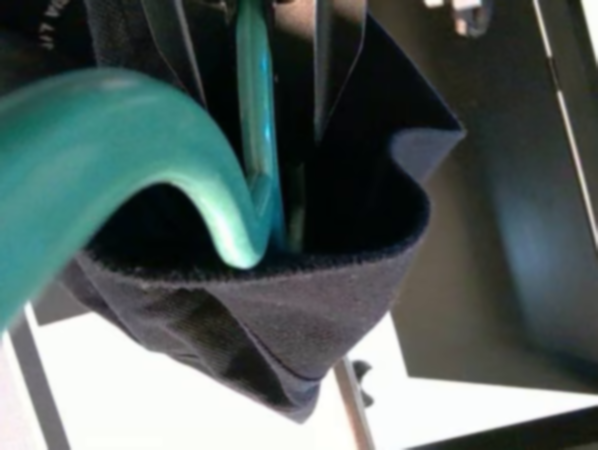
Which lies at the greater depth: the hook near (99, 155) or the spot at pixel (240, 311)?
The spot at pixel (240, 311) is deeper.
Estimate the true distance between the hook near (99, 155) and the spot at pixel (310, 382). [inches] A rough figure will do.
roughly 3 inches
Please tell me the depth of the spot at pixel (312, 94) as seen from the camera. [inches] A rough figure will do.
Estimated at 3 inches.
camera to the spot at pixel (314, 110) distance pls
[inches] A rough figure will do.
3 inches from the camera.
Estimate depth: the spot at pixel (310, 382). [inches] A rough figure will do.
Its depth is about 4 inches.
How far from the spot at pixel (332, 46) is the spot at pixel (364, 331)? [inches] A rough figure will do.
About 2 inches, straight-line.
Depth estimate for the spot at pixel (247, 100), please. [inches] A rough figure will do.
Depth: 3 inches.
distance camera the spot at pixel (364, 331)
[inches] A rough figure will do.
Roughly 4 inches.
